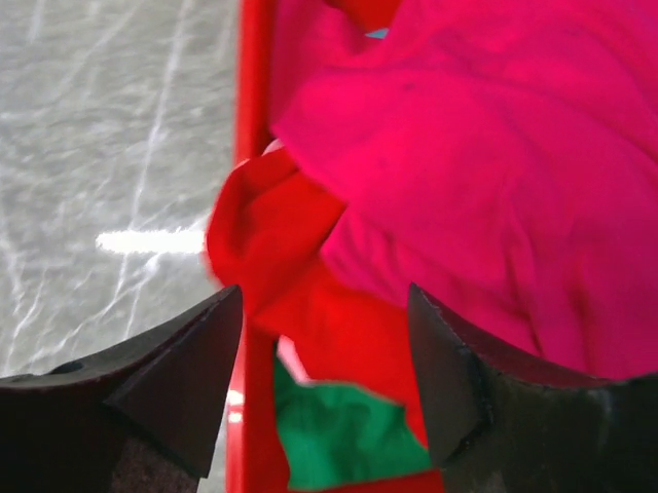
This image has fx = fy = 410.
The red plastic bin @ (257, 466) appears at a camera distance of twenty-nine centimetres.
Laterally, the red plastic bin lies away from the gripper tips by five centimetres to the left.
